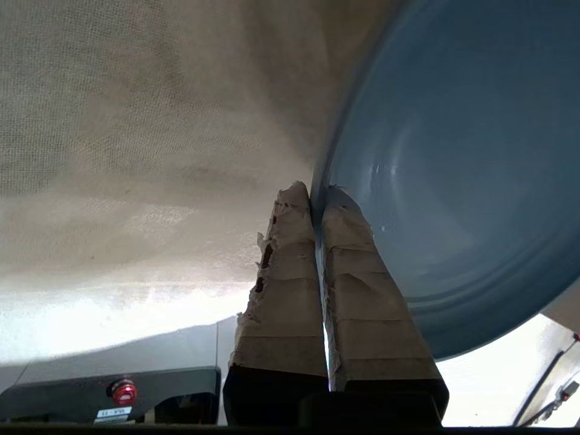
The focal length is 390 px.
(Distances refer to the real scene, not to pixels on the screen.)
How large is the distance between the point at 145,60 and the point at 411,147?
0.11m

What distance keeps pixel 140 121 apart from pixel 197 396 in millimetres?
544

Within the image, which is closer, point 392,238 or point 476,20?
point 476,20

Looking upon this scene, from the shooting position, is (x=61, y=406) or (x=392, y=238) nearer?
(x=392, y=238)

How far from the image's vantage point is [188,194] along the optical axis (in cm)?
16.7

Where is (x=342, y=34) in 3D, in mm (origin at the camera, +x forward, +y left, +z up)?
(152, -20, 71)

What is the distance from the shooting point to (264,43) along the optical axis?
13.8 centimetres

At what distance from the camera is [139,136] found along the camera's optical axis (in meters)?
0.14

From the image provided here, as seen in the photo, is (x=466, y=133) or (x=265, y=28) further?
(x=466, y=133)

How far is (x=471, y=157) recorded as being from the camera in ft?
0.62

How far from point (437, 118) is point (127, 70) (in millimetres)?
123

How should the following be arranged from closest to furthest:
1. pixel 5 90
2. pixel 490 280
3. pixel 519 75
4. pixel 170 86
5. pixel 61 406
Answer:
pixel 5 90 → pixel 170 86 → pixel 519 75 → pixel 490 280 → pixel 61 406

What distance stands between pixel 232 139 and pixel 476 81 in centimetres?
10.5

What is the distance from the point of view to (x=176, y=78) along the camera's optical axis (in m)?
0.13

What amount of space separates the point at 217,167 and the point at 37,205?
0.221 feet

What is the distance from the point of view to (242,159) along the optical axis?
162 millimetres

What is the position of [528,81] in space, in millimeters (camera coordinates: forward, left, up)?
(177, -107, 61)

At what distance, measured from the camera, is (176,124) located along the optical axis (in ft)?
0.47

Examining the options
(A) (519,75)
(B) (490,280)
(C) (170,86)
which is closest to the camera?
(C) (170,86)

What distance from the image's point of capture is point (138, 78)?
127 mm

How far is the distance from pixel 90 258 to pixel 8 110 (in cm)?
8.2

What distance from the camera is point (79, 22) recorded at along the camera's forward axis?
112mm

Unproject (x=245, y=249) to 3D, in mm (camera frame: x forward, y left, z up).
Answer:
(224, 25, -18)
